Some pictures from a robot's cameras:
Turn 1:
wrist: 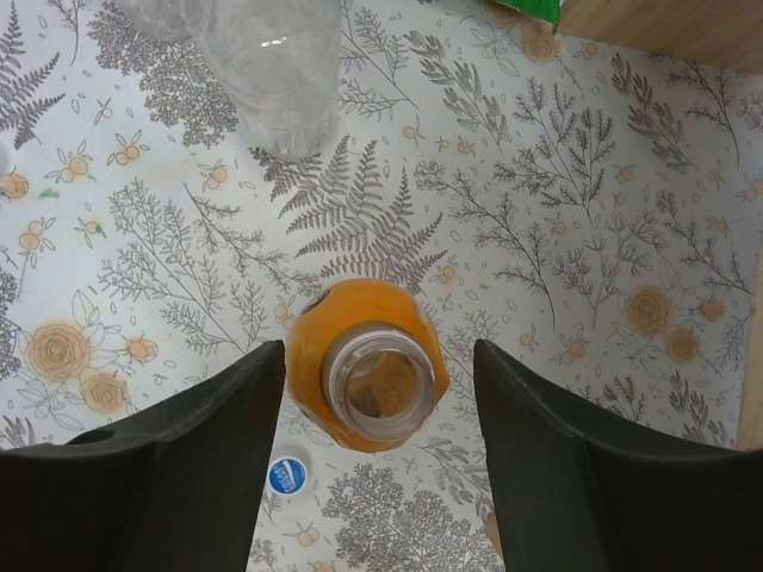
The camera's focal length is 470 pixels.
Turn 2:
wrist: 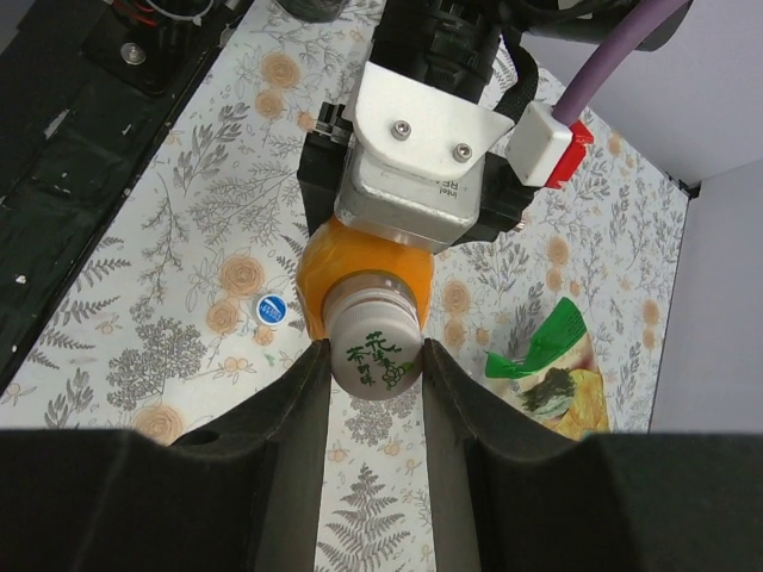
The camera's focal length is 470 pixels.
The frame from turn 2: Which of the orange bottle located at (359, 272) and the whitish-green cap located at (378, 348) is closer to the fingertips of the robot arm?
whitish-green cap
